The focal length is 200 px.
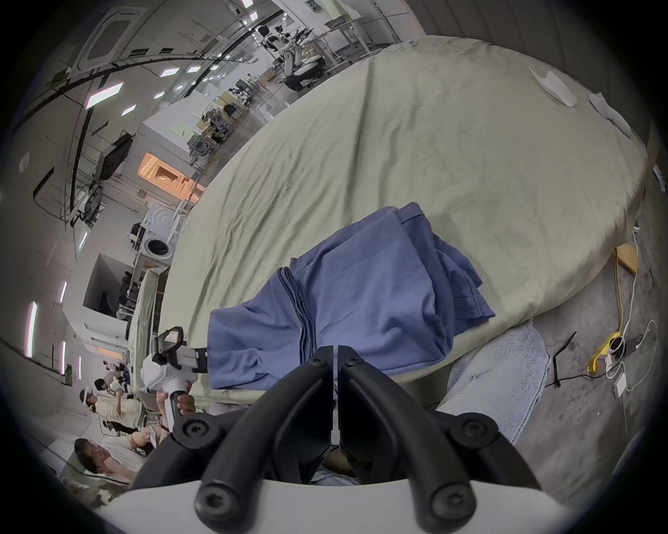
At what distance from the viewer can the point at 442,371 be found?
210 mm

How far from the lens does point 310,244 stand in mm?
294

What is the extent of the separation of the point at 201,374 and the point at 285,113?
1055 millimetres

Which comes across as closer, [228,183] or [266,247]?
[266,247]

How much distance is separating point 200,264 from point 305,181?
45.9cm

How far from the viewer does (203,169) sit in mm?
5128

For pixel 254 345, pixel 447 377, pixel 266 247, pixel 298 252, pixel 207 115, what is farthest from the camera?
pixel 207 115

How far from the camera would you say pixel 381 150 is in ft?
0.94

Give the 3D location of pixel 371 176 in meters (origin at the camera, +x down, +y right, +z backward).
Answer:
(-0.137, 0.057, -0.276)

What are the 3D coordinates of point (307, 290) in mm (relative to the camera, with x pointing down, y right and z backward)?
(28, -32, -239)

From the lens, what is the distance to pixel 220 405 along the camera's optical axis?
328 mm

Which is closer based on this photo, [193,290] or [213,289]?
[213,289]

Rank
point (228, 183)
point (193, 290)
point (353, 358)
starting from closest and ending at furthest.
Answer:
point (353, 358), point (193, 290), point (228, 183)

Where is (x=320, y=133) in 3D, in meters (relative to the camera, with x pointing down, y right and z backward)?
(-0.337, -0.034, -0.424)

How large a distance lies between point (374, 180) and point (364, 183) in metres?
0.02

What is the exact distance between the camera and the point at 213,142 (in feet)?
15.49

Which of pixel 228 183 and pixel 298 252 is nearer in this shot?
pixel 298 252

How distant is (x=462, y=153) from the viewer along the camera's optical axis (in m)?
0.20

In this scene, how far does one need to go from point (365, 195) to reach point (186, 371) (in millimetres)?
433

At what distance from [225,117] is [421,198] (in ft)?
24.74

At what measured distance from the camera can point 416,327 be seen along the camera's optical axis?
0.434 feet

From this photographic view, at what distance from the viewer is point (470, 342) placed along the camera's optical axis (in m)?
0.15

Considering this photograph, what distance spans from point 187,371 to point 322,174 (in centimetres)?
45.3
